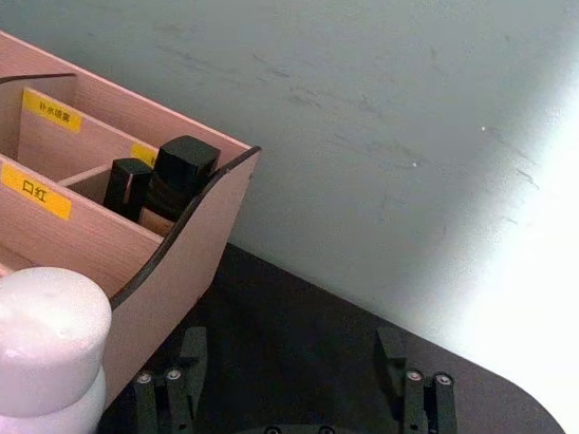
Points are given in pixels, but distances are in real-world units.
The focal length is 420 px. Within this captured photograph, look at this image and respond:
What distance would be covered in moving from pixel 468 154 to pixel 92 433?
1.151ft

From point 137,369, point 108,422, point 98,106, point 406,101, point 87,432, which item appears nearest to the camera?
point 87,432

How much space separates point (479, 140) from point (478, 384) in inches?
8.90

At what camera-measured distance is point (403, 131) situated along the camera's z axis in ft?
1.238

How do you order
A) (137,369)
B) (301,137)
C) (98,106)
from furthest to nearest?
(301,137)
(98,106)
(137,369)

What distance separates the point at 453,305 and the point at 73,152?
0.375m

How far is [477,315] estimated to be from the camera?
0.426 meters

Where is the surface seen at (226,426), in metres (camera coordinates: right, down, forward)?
(-0.040, 0.132, 0.261)

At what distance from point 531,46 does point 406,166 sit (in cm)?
13.4

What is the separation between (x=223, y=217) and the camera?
0.987 ft

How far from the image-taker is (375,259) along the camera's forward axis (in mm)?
430

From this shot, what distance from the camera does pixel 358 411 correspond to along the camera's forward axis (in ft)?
1.033

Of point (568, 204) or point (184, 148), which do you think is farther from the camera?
point (568, 204)

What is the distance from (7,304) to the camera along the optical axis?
0.106 meters

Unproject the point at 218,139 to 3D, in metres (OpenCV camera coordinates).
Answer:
(-0.054, -0.059, 0.315)

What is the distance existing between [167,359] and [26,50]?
0.276 meters

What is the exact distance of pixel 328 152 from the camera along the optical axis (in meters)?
0.400

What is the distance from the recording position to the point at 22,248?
25.3 cm

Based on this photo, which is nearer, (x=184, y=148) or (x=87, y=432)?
(x=87, y=432)

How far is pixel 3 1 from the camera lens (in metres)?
0.421

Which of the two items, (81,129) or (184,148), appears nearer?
(184,148)

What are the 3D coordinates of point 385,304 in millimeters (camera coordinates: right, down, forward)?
(101, 93, 447)

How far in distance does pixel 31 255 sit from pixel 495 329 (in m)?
0.418
